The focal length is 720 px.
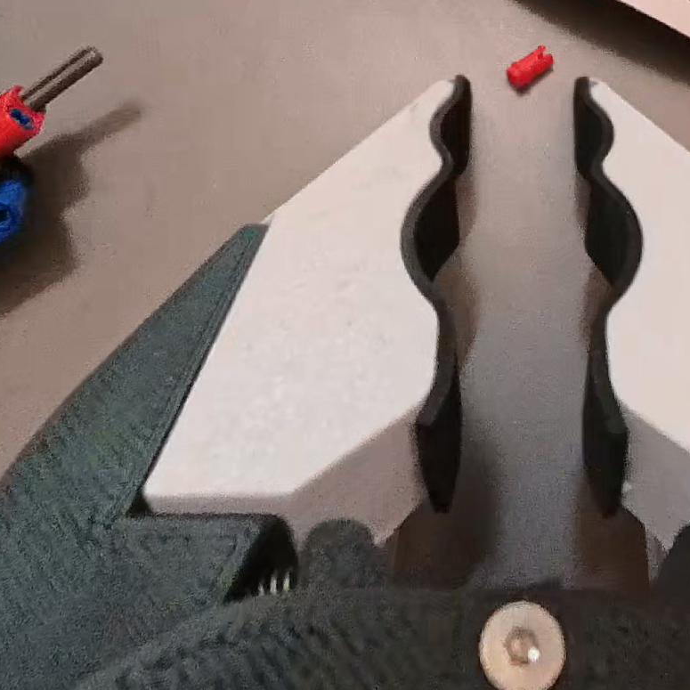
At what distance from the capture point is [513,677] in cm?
5.9

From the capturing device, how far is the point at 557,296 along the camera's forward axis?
0.465 ft

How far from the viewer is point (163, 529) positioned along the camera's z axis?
0.07 m

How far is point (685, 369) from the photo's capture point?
72 millimetres

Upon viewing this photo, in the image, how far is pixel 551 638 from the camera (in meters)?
0.06

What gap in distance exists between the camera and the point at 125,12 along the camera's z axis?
0.16 metres

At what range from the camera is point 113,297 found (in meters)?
0.16

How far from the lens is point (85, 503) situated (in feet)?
0.25

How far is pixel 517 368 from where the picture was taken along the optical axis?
5.65 inches
